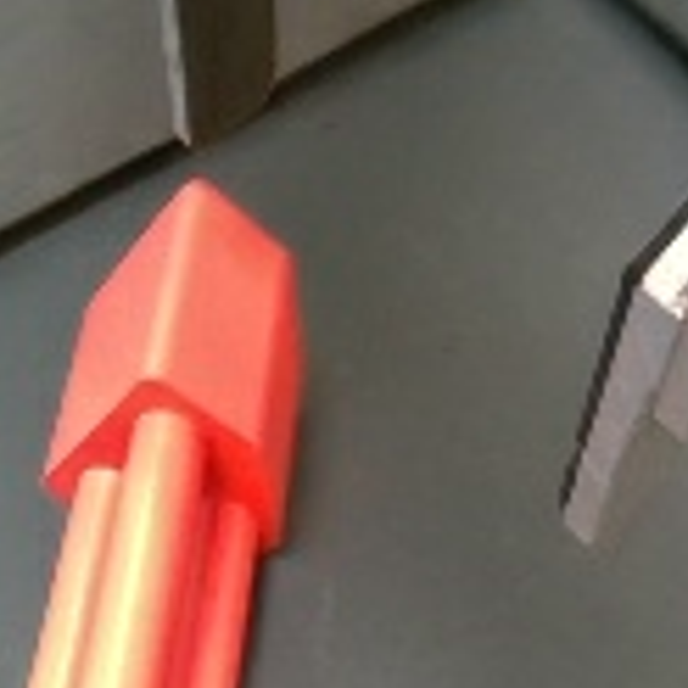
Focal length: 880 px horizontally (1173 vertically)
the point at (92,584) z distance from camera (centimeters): 18.1
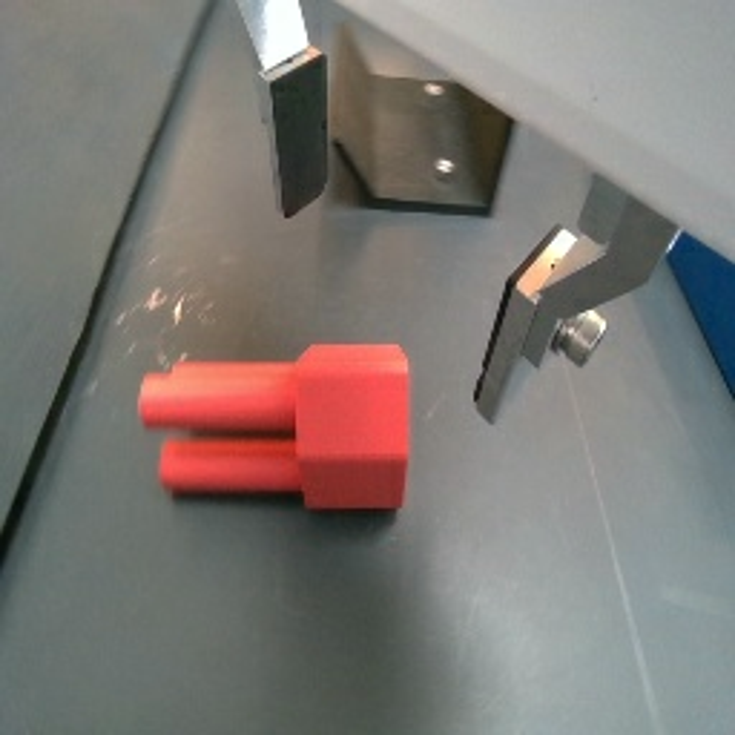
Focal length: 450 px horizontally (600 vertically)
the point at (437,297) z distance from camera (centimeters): 25.8
